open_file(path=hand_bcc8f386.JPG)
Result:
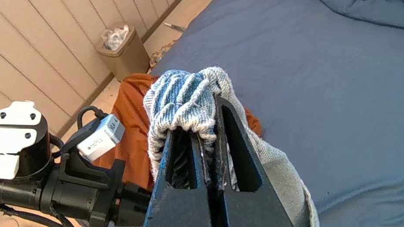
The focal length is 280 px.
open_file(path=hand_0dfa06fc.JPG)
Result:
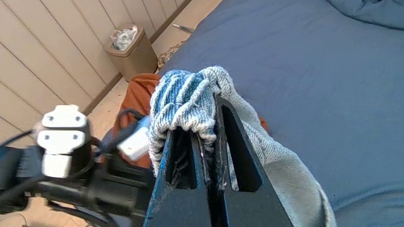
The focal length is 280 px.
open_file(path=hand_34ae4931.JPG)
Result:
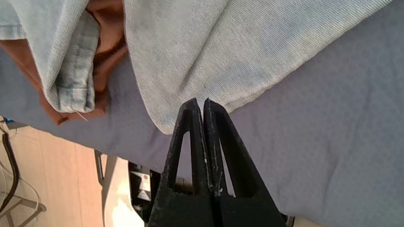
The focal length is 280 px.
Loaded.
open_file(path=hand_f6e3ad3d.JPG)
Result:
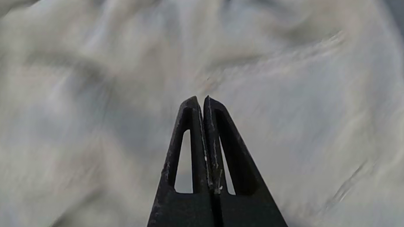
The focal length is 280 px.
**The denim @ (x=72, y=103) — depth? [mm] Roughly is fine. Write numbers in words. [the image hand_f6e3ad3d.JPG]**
Two hundred seventy-six millimetres.

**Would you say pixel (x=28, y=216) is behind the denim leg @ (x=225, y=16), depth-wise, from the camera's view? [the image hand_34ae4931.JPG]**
Yes.

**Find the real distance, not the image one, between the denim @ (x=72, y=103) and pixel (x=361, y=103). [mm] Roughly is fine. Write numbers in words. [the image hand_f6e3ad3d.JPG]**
Two hundred seventy-two millimetres.

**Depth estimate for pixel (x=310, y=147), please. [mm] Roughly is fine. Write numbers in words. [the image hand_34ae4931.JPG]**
Two hundred seventy-nine millimetres.

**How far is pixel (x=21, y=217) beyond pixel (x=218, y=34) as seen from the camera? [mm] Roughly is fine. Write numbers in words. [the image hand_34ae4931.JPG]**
One thousand two hundred thirty-nine millimetres.

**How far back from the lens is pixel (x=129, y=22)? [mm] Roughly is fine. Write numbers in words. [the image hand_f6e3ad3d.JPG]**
Two hundred fifty-eight millimetres.

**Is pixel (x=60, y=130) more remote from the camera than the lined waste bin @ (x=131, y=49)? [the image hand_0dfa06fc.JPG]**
No.

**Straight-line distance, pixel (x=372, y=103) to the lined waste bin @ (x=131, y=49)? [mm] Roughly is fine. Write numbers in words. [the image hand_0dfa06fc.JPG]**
One thousand two hundred twelve millimetres.

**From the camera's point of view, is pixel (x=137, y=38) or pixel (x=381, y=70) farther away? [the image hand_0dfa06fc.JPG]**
Pixel (x=137, y=38).

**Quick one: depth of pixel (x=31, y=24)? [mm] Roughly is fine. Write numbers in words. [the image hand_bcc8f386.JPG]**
One thousand two hundred fifty-four millimetres.

